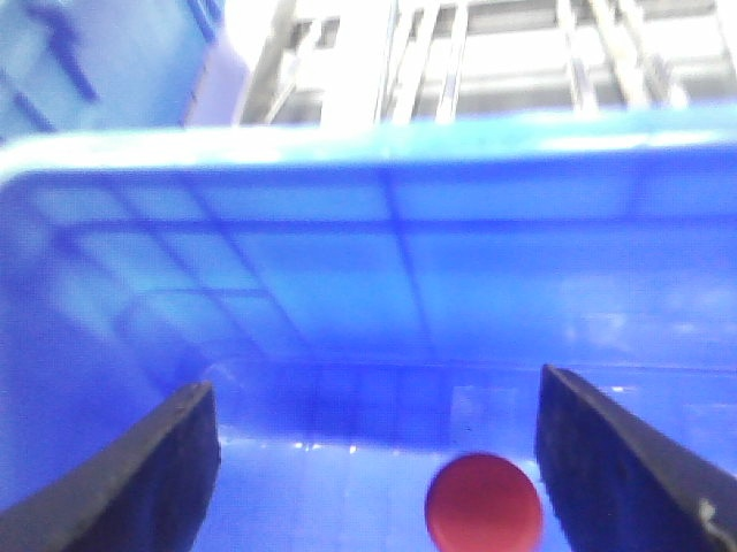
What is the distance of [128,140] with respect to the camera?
19.0 centimetres

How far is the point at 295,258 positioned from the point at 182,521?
0.425 feet

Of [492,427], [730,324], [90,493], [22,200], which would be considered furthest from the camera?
[492,427]

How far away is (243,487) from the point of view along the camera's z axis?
28.2cm

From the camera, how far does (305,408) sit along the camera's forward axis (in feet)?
0.972

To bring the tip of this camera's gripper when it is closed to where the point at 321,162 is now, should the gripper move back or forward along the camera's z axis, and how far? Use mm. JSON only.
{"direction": "forward", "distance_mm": 54}

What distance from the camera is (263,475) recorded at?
0.283m

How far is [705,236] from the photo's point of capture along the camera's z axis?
0.178 metres

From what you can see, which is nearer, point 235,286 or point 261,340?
point 235,286

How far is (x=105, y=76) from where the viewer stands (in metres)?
0.335

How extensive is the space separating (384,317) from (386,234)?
0.220 ft

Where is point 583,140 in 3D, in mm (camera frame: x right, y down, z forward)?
(59, -33, 155)

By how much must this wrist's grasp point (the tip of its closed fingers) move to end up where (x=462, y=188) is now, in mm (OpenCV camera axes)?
(26, -55, 55)

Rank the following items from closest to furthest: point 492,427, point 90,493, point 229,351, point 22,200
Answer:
point 90,493 → point 22,200 → point 492,427 → point 229,351

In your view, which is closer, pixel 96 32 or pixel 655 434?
pixel 655 434

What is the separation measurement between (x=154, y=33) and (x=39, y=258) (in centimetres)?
24.0

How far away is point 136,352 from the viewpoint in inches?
10.38

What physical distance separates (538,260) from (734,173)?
0.064m

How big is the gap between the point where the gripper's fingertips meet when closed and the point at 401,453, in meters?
0.173

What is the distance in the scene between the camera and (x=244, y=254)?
0.724ft

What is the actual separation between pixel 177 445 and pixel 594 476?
2.67 inches

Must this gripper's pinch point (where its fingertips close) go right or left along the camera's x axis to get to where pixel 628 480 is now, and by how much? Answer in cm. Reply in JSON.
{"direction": "right", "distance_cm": 3.4}

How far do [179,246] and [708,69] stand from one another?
0.406m

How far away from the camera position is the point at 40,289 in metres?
0.211

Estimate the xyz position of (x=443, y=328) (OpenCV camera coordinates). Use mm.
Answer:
(36, 30, 256)

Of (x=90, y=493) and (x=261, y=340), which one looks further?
(x=261, y=340)

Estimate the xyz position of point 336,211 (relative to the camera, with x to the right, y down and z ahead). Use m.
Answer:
(-0.009, -0.017, 0.189)
